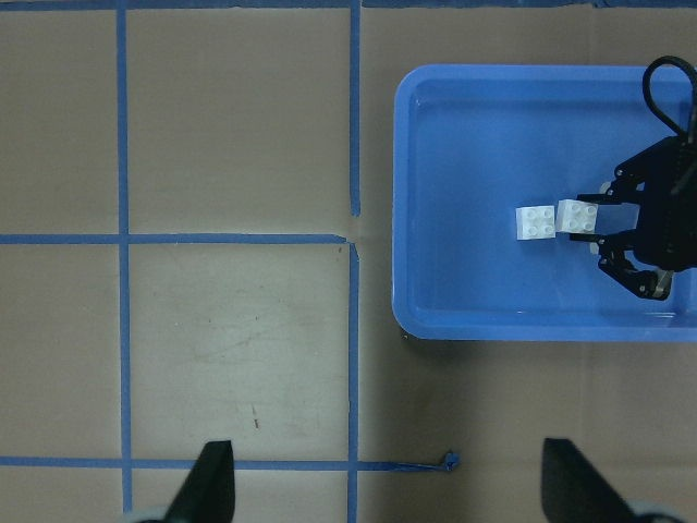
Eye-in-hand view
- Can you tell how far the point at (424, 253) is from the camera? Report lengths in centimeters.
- about 52.5 cm
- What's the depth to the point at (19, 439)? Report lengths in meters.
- about 0.544 m
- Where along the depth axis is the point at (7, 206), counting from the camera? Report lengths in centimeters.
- about 53.3 cm
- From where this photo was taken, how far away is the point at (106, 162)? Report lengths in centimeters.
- about 52.8 cm
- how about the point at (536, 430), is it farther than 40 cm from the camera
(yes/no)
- yes
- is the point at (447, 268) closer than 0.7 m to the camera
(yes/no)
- yes
